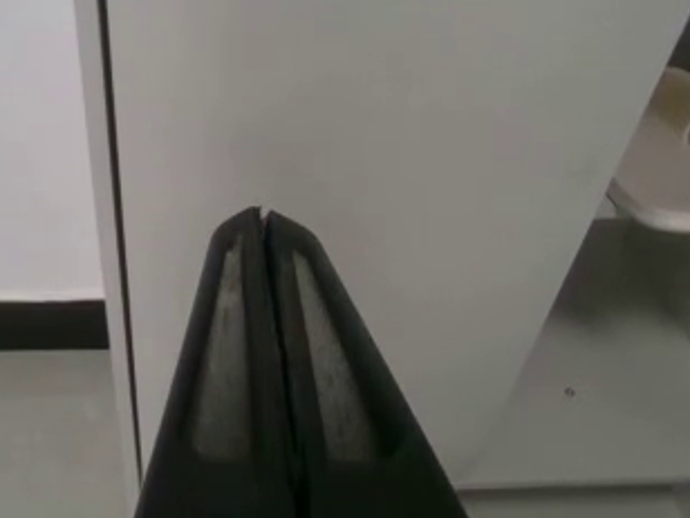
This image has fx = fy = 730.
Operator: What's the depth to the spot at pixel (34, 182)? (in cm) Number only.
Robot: 56.8
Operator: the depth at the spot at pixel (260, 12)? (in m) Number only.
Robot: 0.253
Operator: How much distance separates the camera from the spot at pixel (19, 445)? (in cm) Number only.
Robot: 60.5
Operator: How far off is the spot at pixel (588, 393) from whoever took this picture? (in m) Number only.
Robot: 0.588
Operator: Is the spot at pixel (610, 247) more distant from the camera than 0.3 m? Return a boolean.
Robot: true
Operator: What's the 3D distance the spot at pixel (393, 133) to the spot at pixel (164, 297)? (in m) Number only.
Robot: 0.124
